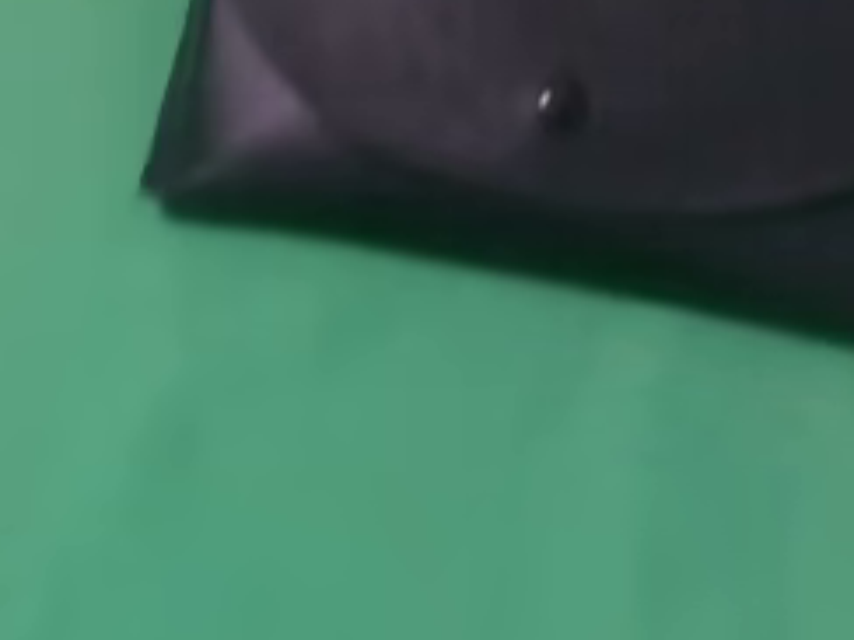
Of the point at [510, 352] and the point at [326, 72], the point at [326, 72] is higher.
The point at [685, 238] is 20 millimeters above the work surface.
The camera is 340 millimeters above the work surface.
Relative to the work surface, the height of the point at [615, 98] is 31 millimeters.
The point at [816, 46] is 35 millimeters above the work surface.
